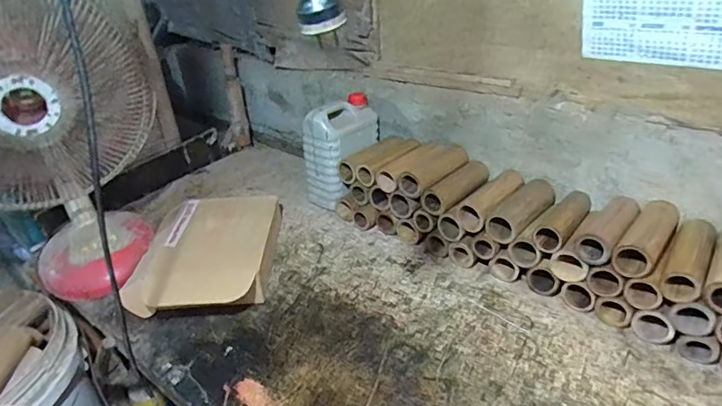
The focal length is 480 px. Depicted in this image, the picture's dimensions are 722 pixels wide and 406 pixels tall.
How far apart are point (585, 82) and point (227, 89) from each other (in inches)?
36.59

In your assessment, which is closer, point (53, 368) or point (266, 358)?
point (266, 358)

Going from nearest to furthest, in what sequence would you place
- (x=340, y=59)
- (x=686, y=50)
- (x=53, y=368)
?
(x=686, y=50), (x=53, y=368), (x=340, y=59)

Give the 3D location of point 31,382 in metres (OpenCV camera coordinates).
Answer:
(-0.559, 0.305, 0.808)

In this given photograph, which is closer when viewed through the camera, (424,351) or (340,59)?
(424,351)

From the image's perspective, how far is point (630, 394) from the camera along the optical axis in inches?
26.01

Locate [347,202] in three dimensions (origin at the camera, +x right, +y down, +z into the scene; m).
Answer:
(-0.030, -0.001, 1.068)

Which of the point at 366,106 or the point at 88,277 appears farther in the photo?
the point at 366,106

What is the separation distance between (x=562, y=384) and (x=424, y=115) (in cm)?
61.1

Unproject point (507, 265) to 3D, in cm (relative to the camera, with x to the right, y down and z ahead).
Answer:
(26.7, 11.5, 86.6)

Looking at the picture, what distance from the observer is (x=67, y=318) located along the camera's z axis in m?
0.975

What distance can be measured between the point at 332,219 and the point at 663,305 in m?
0.654

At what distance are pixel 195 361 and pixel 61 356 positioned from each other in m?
0.308

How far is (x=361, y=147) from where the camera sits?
1.099 metres

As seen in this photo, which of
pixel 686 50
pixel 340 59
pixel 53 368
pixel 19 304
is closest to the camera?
pixel 686 50

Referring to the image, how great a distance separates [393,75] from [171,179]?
0.645m

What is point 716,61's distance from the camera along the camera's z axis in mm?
709

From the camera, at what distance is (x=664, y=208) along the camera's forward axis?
0.781 m

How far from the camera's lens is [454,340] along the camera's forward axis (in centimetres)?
75.8

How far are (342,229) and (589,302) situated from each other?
1.669ft

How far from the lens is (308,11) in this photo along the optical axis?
1.058ft

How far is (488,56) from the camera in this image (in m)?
0.983

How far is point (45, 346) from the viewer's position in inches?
34.81
